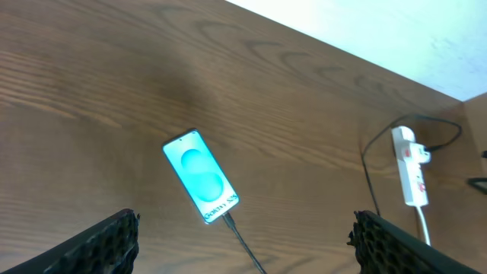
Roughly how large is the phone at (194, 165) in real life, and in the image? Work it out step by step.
Actual span ≈ 14.8 cm
Opposite edges: (177, 136), (223, 212)
Apparent span = √((223 - 177)² + (212 - 136)²) = 89 px
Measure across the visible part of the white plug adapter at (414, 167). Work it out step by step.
Actual span ≈ 20.4 cm
Opposite edges: (407, 127), (422, 205)
Apparent span = √((422 - 407)² + (205 - 127)²) = 79 px
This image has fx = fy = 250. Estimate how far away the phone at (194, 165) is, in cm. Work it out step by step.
Depth = focal length × actual span / apparent span = 250 × 14.8 / 89 = 41.6 cm
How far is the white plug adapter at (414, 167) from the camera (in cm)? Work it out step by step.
Depth = focal length × actual span / apparent span = 250 × 20.4 / 79 = 64.6 cm
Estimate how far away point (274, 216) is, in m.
0.449
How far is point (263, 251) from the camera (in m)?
0.420
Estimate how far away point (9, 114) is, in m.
0.330
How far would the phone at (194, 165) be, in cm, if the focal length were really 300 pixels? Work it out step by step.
Depth = focal length × actual span / apparent span = 300 × 14.8 / 89 = 49.9 cm
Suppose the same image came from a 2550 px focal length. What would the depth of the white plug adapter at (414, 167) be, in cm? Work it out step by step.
Depth = focal length × actual span / apparent span = 2550 × 20.4 / 79 = 658.5 cm
